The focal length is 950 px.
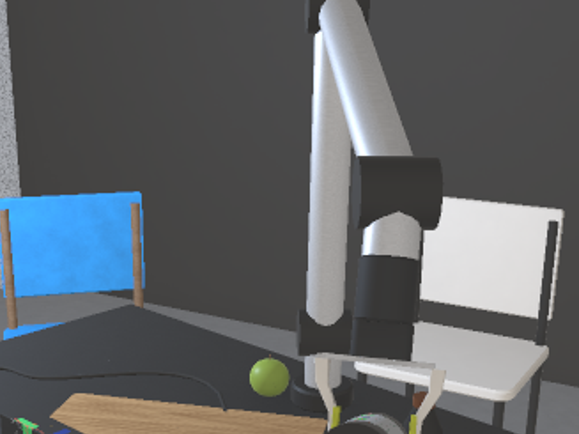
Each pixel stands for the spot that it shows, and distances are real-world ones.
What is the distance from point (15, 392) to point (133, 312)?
460mm

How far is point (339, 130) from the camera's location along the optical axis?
1.433 m

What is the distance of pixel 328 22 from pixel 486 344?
5.318ft

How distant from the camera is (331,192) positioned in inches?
57.37

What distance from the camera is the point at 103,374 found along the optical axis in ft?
5.453

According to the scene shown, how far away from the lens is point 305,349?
1.522 meters

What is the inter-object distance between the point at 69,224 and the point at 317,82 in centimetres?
154.0

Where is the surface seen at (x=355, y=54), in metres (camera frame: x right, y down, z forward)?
(0.081, -0.201, 1.230)

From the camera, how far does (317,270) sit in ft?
4.909

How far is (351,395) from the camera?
1.558 m

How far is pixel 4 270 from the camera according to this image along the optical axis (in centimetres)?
275.1

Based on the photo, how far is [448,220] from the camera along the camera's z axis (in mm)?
2806

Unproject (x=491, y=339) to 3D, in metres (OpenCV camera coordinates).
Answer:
(0.585, 0.354, 2.779)

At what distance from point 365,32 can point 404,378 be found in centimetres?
141.1

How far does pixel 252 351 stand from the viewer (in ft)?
5.919

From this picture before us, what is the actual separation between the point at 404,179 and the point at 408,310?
13.6 centimetres

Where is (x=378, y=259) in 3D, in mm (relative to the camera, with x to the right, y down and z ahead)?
(92, 45, 1003)
